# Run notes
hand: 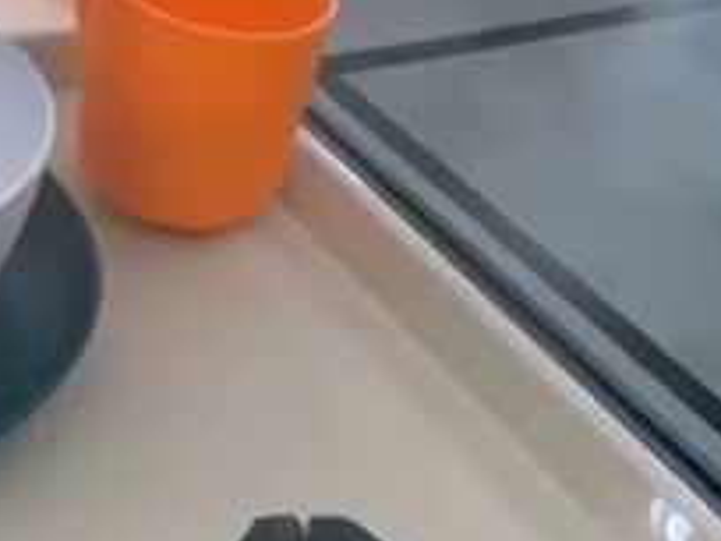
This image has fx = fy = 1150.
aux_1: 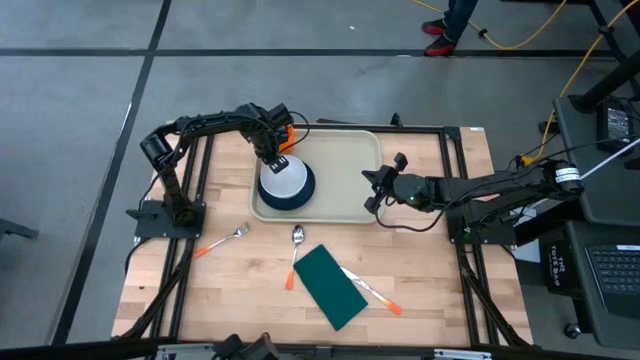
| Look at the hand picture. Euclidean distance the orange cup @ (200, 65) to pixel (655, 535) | 216 millimetres |
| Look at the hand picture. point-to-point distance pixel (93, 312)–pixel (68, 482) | 53 millimetres |
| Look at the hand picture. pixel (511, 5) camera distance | 3044 millimetres |
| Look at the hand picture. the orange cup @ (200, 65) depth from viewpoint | 391 millimetres |
